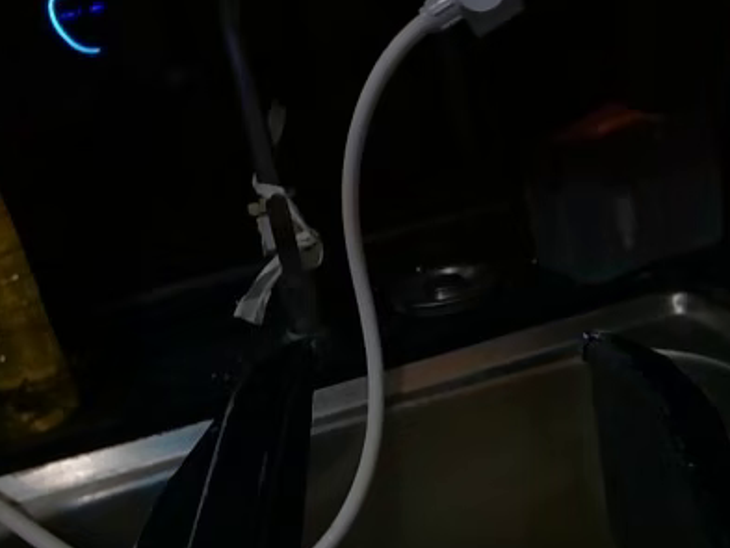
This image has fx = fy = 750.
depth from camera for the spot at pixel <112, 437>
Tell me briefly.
49.1 cm from the camera.

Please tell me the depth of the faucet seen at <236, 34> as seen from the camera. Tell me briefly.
Roughly 46.7 cm.

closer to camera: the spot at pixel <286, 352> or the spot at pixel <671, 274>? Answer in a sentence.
The nearer one is the spot at pixel <286, 352>.

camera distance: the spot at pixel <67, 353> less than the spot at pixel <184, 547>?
no

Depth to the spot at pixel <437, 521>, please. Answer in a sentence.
The spot at pixel <437, 521> sits about 50.8 cm away.

